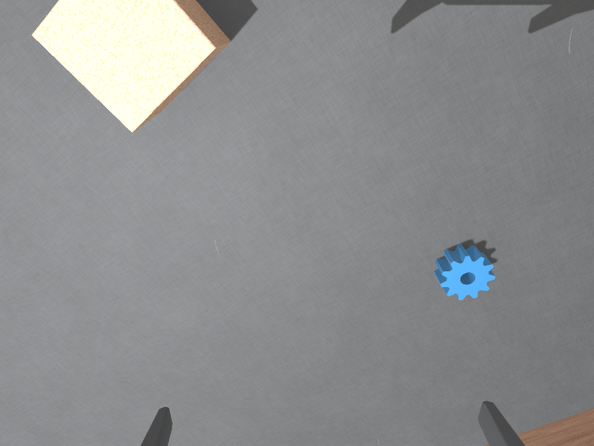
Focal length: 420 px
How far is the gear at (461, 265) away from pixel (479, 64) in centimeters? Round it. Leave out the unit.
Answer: 17
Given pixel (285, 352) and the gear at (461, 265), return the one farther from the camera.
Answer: pixel (285, 352)
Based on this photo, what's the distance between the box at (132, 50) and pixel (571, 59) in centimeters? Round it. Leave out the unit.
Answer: 32
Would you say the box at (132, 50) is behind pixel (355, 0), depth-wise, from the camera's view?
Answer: no
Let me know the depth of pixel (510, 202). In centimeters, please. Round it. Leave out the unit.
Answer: 38
